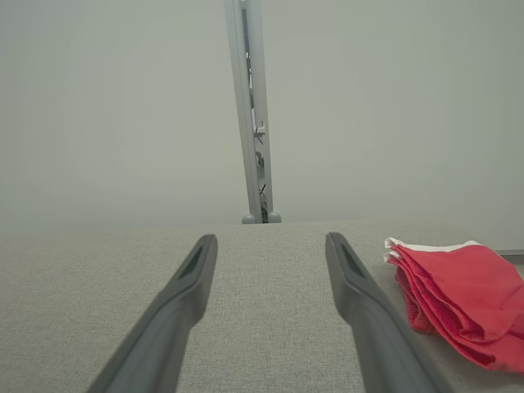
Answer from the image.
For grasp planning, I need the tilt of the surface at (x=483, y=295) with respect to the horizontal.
About 24°.

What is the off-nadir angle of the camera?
About 68°.

